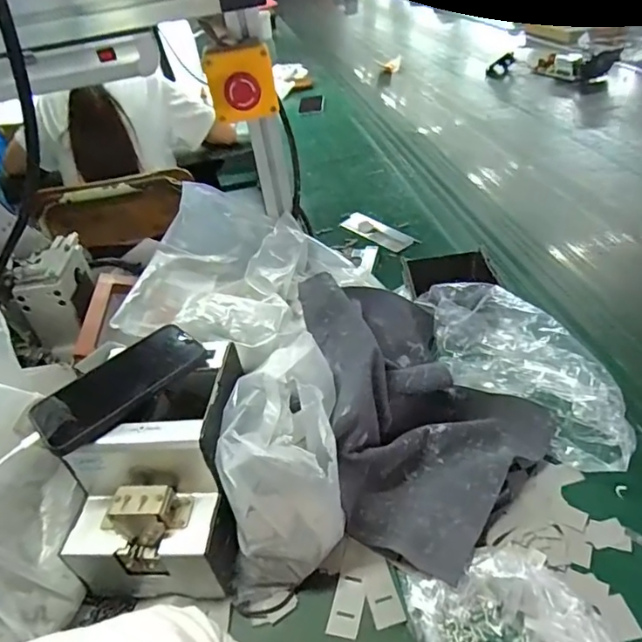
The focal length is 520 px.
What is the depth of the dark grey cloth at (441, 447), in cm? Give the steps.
Opposite edges: (300, 283), (546, 453)
Actual size ~ 30.6 cm
Size in pixels = sqrt((546 - 300)**2 + (453 - 283)**2) = 299 px
Depth = focal length * actual size / size in pixels = 520 * 30.6 / 299 = 53.2 cm
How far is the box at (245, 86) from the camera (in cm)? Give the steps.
Opposite edges: (233, 46), (248, 121)
Actual size ~ 8.5 cm
Size in pixels = sqrt((248 - 233)**2 + (121 - 46)**2) = 76 px
Depth = focal length * actual size / size in pixels = 520 * 8.5 / 76 = 58.2 cm
